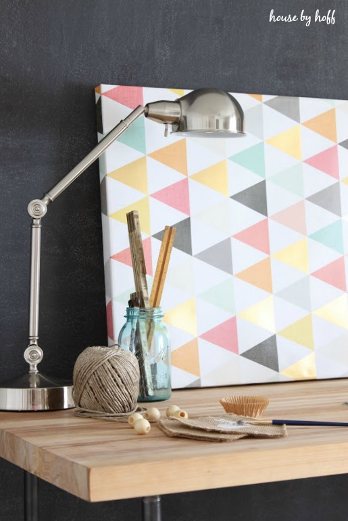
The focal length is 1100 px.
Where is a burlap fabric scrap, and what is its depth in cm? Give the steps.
Location: (219, 428)
Opposite edges: (158, 426), (285, 430)
Apparent size = √((285 − 158)² + (430 − 426)²) = 127 px
Actual size ≈ 15.5 cm
Distance = focal length × actual size ÷ apparent size = 1100 × 15.5 ÷ 127 = 134.3 cm
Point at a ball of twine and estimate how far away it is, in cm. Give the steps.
Location: (105, 382)
Opposite edges: (101, 418), (110, 347)
Apparent size = √((110 − 101)² + (418 − 347)²) = 72 px
Actual size ≈ 9.7 cm
Distance = focal length × actual size ÷ apparent size = 1100 × 9.7 ÷ 72 = 148.2 cm
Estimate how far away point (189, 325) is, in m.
1.825
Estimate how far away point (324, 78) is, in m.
1.997
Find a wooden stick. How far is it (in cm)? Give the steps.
Location: (162, 266)
Opposite edges: (153, 307), (171, 226)
Apparent size = √((171 − 153)² + (307 − 226)²) = 83 px
Actual size ≈ 12.7 cm
Distance = focal length × actual size ÷ apparent size = 1100 × 12.7 ÷ 83 = 168.3 cm
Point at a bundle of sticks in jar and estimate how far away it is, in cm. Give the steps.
Location: (143, 292)
Opposite edges: (136, 211), (144, 396)
Apparent size = √((144 − 136)² + (396 − 211)²) = 185 px
Actual size ≈ 28.3 cm
Distance = focal length × actual size ÷ apparent size = 1100 × 28.3 ÷ 185 = 168.3 cm
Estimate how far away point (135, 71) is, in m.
1.863
